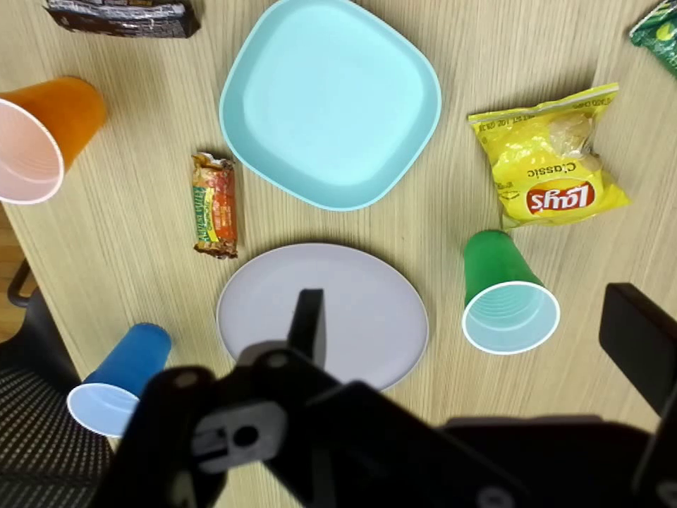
Can you tell me whether the light-blue square dish at pixel (334, 106) or the flat grey plate at pixel (362, 304) is closer to the camera? Answer in a sentence.
It's the light-blue square dish.
narrower than 7 cm, the orange-red wrapped bar at pixel (216, 207)? Return a boolean.
true
Please report the distance between the lens and the yellow chips bag at pixel (549, 162). Use cm. Tell me briefly.
About 47.8 cm from the camera.
the depth at the orange-red wrapped bar at pixel (216, 207) (cm)? Tell me briefly.
Maybe 54.0 cm.
what is distance between the green cup at pixel (493, 262) and the yellow chips bag at pixel (549, 162)
Use cm. Tell me briefly.
About 11.1 cm.
Kindly provide the distance between the orange-red wrapped bar at pixel (216, 207) and the light-blue square dish at pixel (334, 106). Use cm. Answer in a sentence.
It comes to 16.2 cm.
